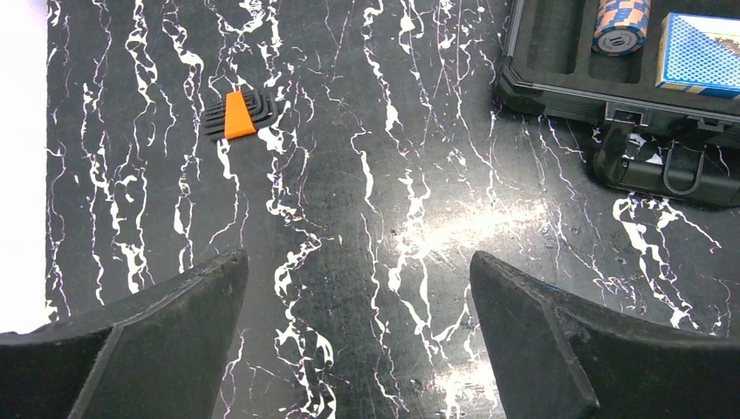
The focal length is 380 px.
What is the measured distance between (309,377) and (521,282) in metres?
0.280

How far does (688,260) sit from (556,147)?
148 mm

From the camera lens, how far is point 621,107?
1.015 feet

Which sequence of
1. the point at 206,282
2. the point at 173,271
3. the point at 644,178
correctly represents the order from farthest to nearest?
the point at 173,271 → the point at 644,178 → the point at 206,282

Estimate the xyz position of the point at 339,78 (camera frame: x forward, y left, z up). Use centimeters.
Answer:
(40.0, 2.5, 14.3)

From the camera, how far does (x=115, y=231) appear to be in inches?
15.30

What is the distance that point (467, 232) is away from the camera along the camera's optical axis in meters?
0.351

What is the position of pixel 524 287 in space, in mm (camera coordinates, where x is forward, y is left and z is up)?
(103, -44, -20)

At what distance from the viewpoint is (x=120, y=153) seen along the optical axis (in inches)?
16.05

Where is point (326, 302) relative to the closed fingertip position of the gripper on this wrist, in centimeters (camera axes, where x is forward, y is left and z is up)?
(20.1, 3.1, -6.5)

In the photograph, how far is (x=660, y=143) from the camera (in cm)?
34.8

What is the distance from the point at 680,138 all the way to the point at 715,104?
0.032 meters

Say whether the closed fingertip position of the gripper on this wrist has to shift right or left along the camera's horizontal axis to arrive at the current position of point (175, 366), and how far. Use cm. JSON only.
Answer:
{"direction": "left", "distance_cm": 4.5}

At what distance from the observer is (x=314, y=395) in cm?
33.4

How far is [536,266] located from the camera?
1.110 ft

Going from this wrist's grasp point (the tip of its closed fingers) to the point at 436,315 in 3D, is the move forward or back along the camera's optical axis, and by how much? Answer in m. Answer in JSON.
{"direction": "forward", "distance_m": 0.189}

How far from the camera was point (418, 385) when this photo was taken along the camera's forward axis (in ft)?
1.074

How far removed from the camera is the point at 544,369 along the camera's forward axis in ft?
0.294

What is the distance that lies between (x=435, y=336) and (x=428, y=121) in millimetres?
206

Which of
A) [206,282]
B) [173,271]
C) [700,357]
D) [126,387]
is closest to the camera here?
[700,357]

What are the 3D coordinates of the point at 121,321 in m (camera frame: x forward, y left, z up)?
(0.077, 0.050, -0.022)

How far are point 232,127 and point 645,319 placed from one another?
0.425 m

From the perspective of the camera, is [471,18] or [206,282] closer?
[206,282]

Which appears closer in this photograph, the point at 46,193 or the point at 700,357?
the point at 700,357

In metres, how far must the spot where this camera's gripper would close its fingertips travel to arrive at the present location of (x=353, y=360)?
0.220

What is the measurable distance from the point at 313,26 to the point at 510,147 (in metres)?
0.251

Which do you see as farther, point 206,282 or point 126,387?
point 206,282
